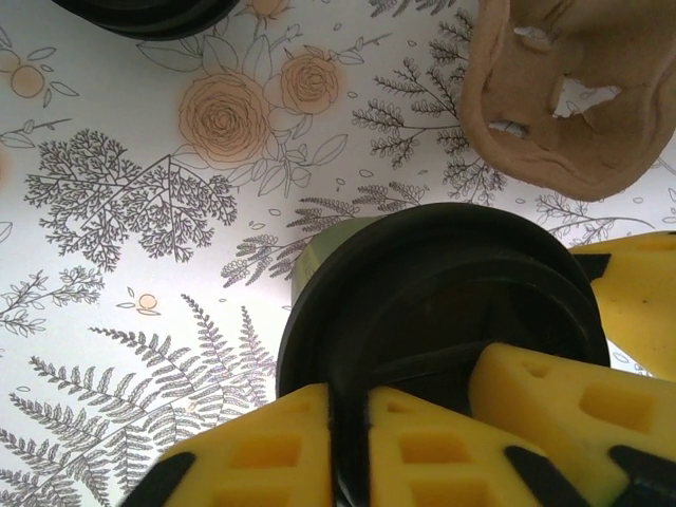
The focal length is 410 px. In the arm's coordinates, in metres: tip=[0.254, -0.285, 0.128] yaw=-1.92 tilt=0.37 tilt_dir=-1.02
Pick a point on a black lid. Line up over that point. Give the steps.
Black lid: pixel (149, 20)
Where the gripper would land: (349, 404)
Offset right in the picture ≈ -0.049 m
Offset up in the picture ≈ 0.107 m
Picture right, in the arm's axes = (cos(yaw), sin(yaw)) = (cos(-1.92), sin(-1.92)) = (-0.342, -0.940)
Picture up, in the arm's axes = (-sin(yaw), cos(yaw)) = (0.940, -0.342)
Move = offset right · picture right + offset up · picture up = -0.049 · (-0.342, -0.940) + 0.107 · (0.940, -0.342) = (0.117, 0.009) m
Goal = tip + move = (0.254, -0.285) + (0.117, 0.009) = (0.371, -0.276) m
Distance to move = √(0.117² + 0.009²) = 0.117 m
Lined up to begin with (within 0.02 m)? 0.117 ≥ 0.02, so no
